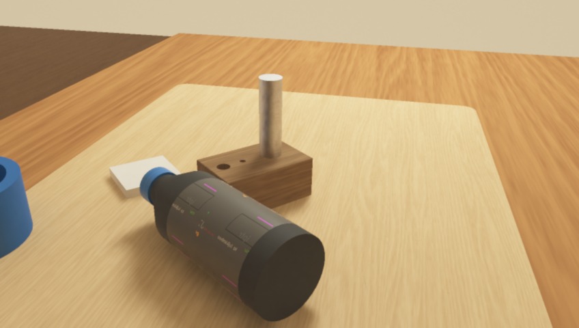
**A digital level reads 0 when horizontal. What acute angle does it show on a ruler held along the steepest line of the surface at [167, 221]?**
77°

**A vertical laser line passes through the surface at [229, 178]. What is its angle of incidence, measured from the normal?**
0°

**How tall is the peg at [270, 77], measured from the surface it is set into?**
7 cm

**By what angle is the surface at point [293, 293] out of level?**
90°

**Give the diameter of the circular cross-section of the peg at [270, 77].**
2 cm

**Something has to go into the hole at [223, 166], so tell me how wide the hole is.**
1 cm

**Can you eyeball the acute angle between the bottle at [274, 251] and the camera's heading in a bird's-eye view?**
43°

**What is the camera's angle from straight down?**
64°

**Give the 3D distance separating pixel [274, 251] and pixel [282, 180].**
15 cm

